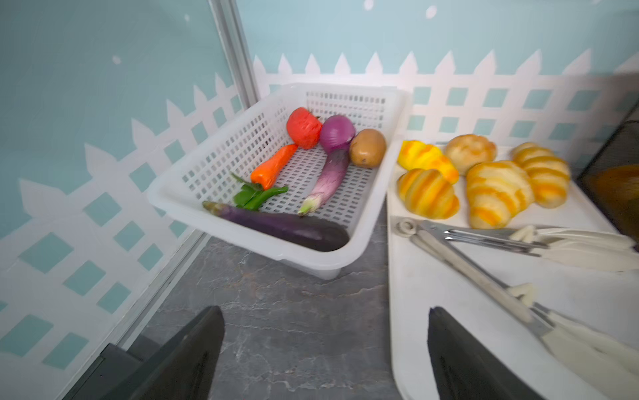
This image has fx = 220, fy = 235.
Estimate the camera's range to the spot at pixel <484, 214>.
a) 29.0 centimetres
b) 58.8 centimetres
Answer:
a) 29.0 centimetres
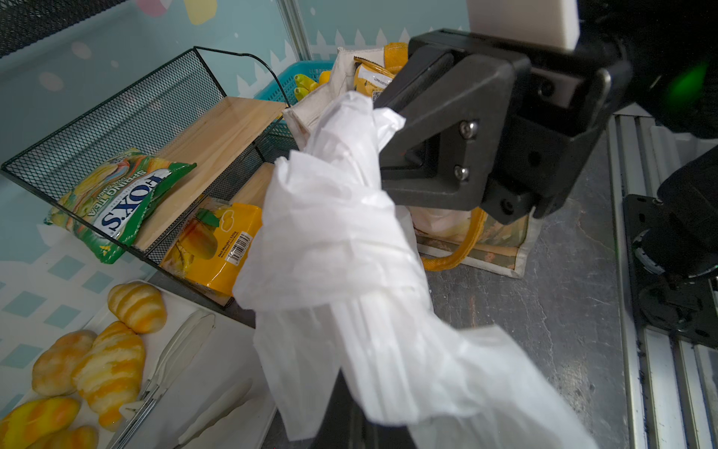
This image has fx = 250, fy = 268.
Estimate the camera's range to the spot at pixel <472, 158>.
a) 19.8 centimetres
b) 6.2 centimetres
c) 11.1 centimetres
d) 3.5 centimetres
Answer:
c) 11.1 centimetres
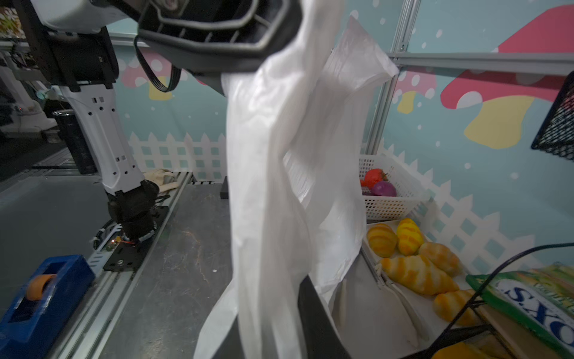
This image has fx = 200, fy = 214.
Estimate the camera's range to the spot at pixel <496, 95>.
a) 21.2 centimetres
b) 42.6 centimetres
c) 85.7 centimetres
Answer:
b) 42.6 centimetres
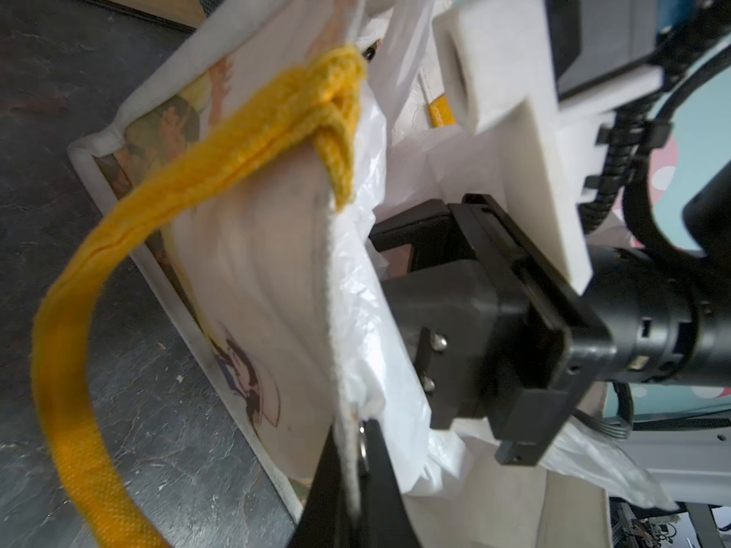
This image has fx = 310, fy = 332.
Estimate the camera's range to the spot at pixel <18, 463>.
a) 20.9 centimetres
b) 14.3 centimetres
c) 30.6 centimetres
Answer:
b) 14.3 centimetres
